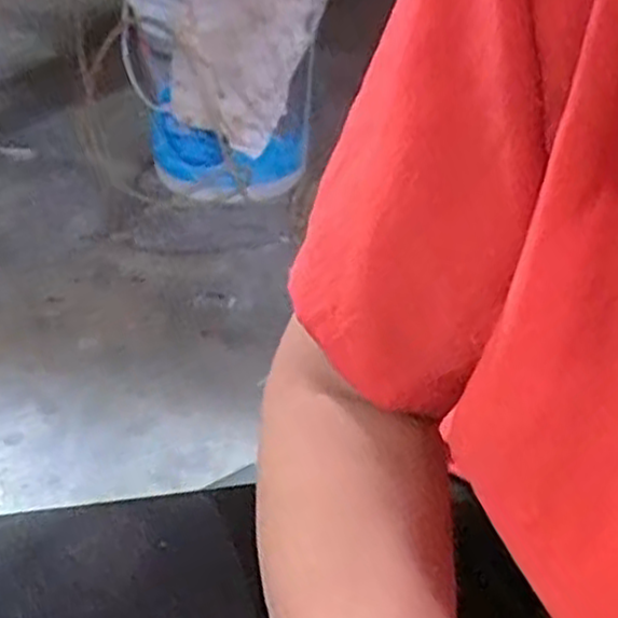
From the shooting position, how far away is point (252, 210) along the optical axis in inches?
52.95

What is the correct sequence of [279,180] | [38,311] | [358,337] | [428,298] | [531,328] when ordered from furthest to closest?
[279,180], [38,311], [358,337], [428,298], [531,328]

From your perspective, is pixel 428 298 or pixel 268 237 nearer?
pixel 428 298

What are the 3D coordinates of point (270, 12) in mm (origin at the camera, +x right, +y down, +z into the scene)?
(-55, -412, 1197)

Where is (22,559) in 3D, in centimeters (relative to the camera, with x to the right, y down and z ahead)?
(-10.3, 9.0, 29.4)

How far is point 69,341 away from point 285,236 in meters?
0.436

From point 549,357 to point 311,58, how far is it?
1114 mm

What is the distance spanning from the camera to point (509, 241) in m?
0.253

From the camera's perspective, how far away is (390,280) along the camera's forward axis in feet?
0.946

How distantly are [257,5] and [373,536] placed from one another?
1059mm

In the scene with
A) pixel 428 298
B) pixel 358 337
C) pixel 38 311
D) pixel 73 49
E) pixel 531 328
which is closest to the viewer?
pixel 531 328

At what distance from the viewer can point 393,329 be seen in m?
0.298

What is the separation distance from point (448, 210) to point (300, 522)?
139 millimetres

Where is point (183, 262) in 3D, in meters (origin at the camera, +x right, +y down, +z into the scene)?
(-0.192, -0.071, 1.292)

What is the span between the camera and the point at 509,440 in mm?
283

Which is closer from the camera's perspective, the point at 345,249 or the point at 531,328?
the point at 531,328

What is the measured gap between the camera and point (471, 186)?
25.1 centimetres

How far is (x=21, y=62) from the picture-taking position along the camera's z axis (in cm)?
172.8

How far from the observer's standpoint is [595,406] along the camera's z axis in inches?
10.10

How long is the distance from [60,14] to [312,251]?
161.1 centimetres

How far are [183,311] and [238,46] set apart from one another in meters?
0.394

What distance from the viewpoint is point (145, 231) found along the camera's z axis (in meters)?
1.236
